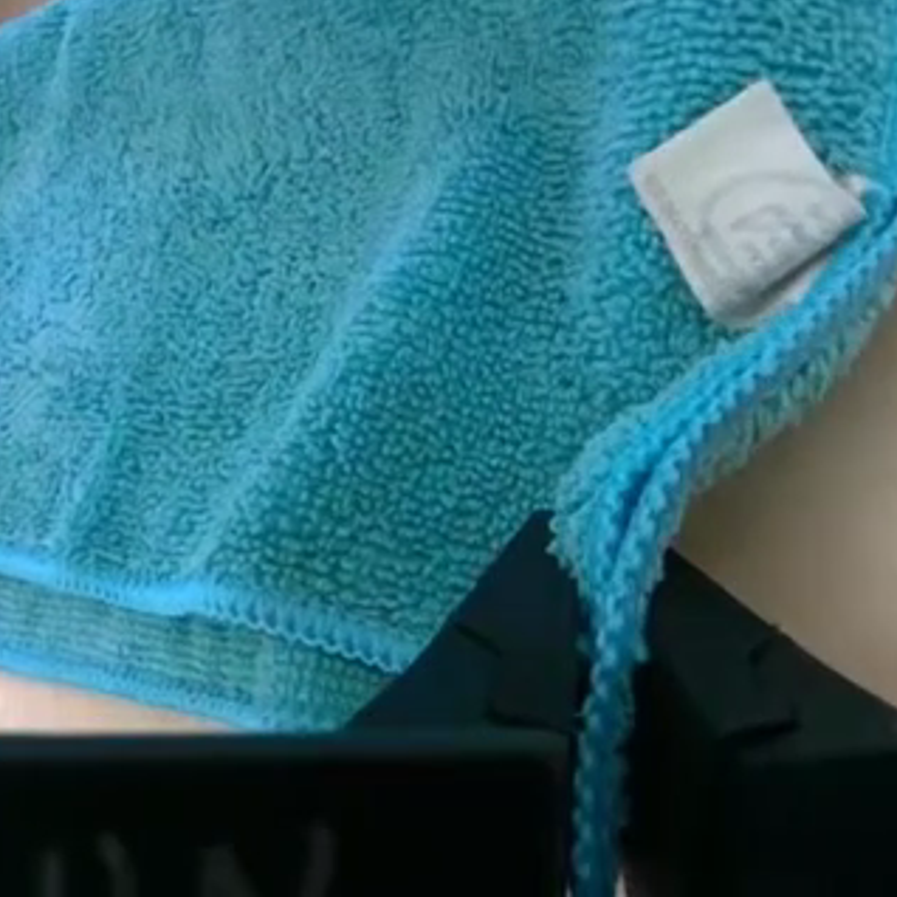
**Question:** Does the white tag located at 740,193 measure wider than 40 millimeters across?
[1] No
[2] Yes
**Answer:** 1

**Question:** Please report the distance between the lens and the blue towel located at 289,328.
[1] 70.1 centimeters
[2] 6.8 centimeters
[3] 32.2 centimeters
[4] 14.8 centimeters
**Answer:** 4

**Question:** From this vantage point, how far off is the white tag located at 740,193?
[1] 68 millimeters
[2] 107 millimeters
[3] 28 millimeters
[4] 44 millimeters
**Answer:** 2

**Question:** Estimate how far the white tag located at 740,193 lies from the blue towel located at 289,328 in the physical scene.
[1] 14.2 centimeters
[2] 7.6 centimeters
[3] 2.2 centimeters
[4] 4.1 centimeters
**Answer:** 2

